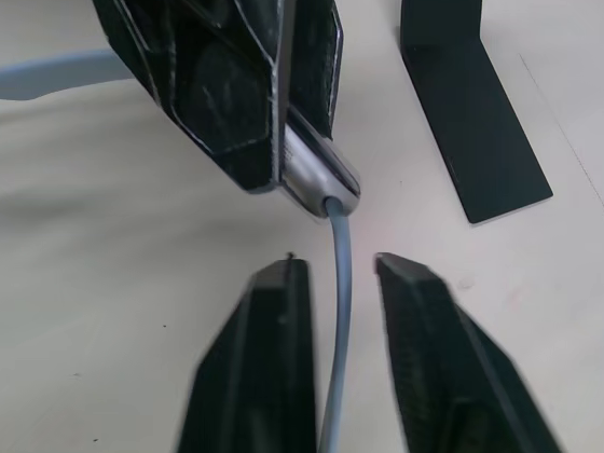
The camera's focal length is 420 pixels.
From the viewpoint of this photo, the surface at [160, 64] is 6 centimeters away.
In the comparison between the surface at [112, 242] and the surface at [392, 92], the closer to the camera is the surface at [112, 242].
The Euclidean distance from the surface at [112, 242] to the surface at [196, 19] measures 10 centimeters.
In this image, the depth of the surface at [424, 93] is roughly 21 centimeters.
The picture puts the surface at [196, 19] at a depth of 6 centimeters.
